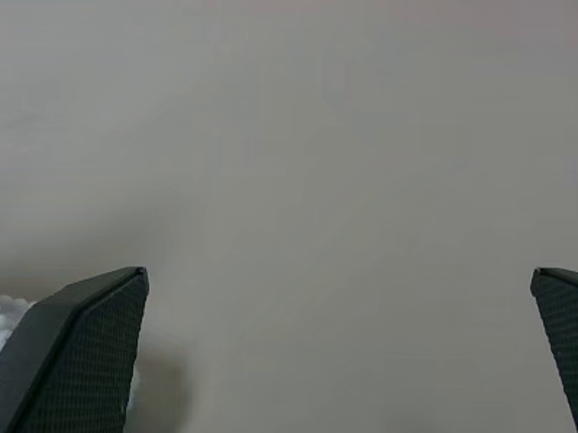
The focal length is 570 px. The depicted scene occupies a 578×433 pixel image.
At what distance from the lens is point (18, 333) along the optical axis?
0.230 ft

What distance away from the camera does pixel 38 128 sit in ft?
1.010

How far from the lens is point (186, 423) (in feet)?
0.582

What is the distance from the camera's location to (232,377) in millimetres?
190

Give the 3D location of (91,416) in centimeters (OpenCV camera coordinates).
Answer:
(-2.6, 2.6, 7.3)

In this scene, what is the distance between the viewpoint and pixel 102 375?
7.8 centimetres

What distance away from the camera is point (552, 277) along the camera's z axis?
9.7 centimetres

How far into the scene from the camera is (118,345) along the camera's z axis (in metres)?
0.086

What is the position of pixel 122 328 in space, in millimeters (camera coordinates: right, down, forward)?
(-26, 17, 89)

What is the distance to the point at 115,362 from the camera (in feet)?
0.275

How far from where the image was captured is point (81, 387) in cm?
7.1

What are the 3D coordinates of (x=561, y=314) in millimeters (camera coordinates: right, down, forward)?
(45, 16, 94)
